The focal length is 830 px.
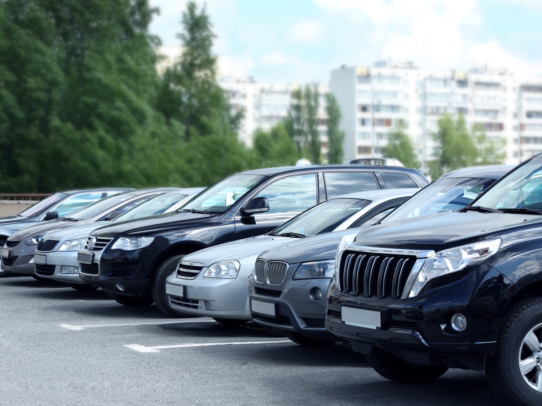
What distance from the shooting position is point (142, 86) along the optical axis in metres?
45.4

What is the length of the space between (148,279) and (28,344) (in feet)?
7.25

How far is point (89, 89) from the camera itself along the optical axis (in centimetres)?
4360

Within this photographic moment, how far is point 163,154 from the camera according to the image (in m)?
46.7

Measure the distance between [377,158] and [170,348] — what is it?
10480 millimetres

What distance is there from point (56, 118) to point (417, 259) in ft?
129

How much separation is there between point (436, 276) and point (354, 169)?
607cm

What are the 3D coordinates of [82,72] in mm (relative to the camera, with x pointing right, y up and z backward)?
(-9959, 6913, -44104)

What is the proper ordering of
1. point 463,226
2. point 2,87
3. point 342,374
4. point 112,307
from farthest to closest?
point 2,87, point 112,307, point 342,374, point 463,226

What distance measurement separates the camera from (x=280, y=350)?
802 centimetres

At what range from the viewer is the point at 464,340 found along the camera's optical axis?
5050 millimetres

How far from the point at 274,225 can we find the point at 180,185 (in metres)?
35.3

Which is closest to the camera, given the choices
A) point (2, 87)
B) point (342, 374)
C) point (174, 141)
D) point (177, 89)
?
point (342, 374)

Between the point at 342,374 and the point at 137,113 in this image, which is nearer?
the point at 342,374

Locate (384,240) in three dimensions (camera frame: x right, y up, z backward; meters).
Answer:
(0.77, -0.25, -5.59)

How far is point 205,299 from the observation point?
8.43 m

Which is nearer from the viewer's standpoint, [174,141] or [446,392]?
[446,392]

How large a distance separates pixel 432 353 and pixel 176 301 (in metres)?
4.25

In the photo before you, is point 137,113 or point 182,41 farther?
point 182,41

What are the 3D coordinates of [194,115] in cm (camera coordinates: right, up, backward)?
(-567, 653, -6173)

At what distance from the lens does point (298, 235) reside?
8709 millimetres

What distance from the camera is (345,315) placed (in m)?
5.65

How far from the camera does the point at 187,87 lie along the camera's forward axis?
61.5 m
